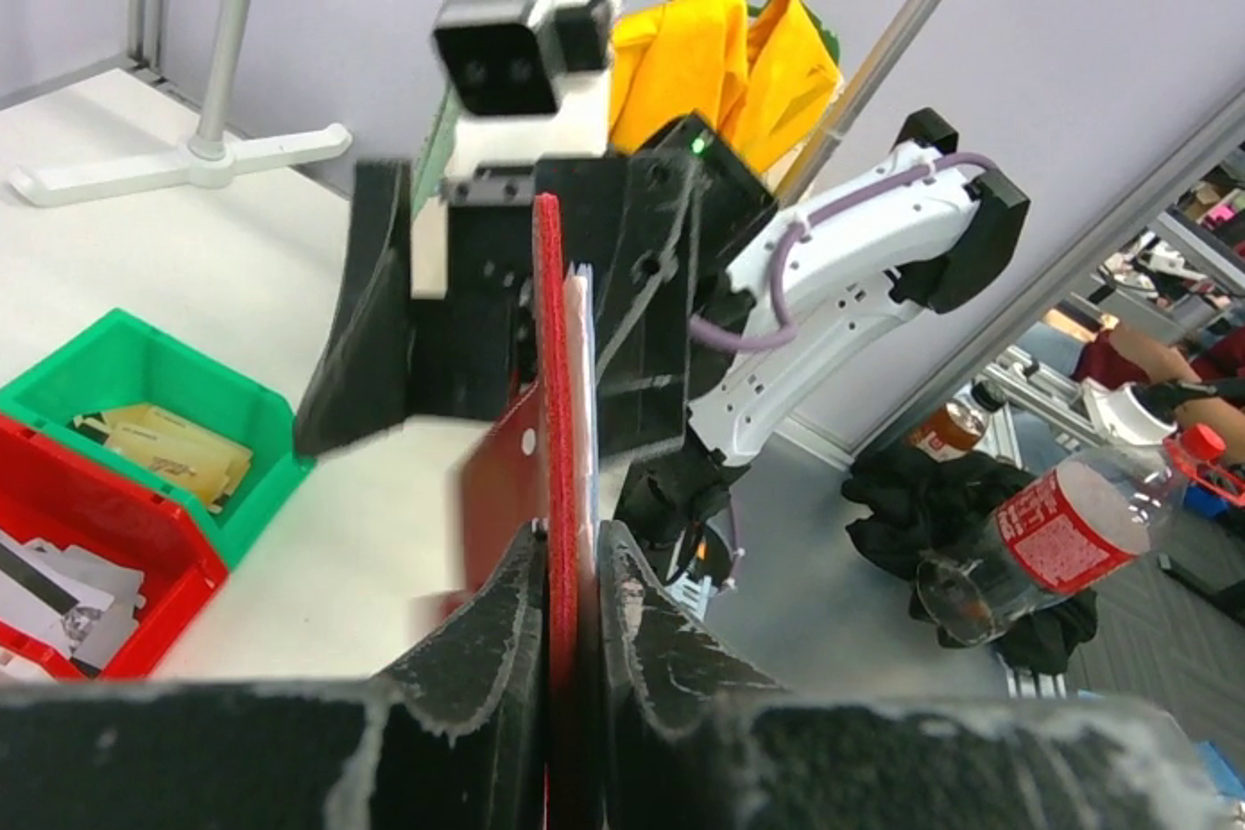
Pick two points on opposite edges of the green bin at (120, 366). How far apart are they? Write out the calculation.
Real span ≈ 18.2 cm
Opposite edges: (59, 349), (283, 500)
Span in the image = √((283 − 59)² + (500 − 349)²) = 270 px
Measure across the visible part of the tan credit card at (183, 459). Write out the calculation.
Real span ≈ 9.3 cm
Opposite edges: (120, 423), (227, 485)
Span in the image = √((227 − 120)² + (485 − 423)²) = 124 px
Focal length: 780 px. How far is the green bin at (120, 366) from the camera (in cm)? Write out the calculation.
Depth = focal length × real span ÷ span in the image = 780 × 18.2 ÷ 270 = 52.6 cm
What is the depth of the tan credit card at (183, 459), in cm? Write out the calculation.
Depth = focal length × real span ÷ span in the image = 780 × 9.3 ÷ 124 = 58.5 cm
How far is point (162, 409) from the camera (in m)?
0.607
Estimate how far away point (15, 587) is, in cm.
48.0
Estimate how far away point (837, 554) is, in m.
0.868
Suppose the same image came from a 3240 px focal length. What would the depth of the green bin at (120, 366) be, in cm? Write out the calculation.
Depth = focal length × real span ÷ span in the image = 3240 × 18.2 ÷ 270 = 218.4 cm
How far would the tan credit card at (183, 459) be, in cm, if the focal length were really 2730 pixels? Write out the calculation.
Depth = focal length × real span ÷ span in the image = 2730 × 9.3 ÷ 124 = 204.8 cm
